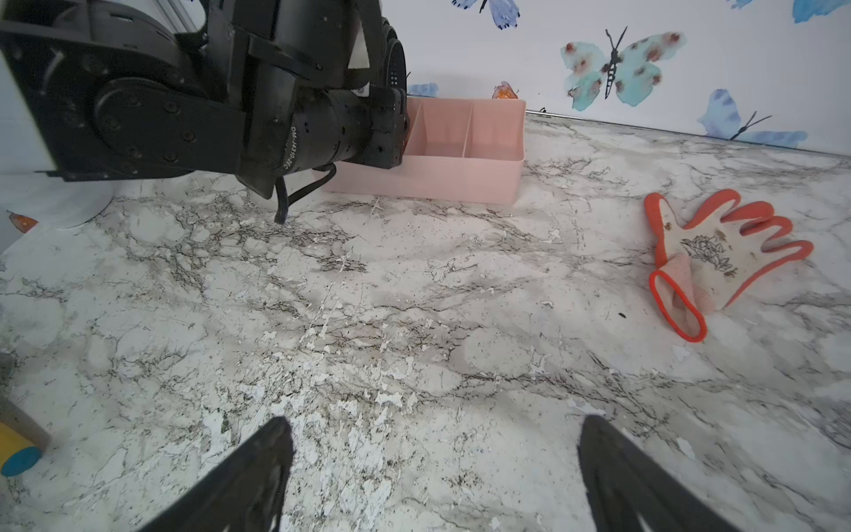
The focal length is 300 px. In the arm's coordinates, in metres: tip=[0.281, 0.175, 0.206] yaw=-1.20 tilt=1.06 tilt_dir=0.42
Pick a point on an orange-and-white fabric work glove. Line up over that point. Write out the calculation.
Orange-and-white fabric work glove: at (716, 253)
Spot straight below the gripper: (446, 463)
Gap right in the image ~ 0.293 m
Gap up in the image ~ 0.179 m
Image right, in the arm's axes = (cos(yaw), sin(yaw)) = (cos(-1.20), sin(-1.20)) = (0.362, -0.932)
Image up, in the arm's axes = (-sin(yaw), cos(yaw)) = (0.932, 0.362)
Move = gap right * image right + gap up * image up = 0.293 * (0.362, -0.932) + 0.179 * (0.932, 0.362) = (0.273, -0.208) m
Goal = tip + move = (0.281, 0.175) + (0.273, -0.208) = (0.554, -0.033) m
Length of the move = sqrt(0.273**2 + (-0.208)**2) = 0.343 m
Lined up before moving (within 0.02 m)? 0.343 >= 0.02, so no
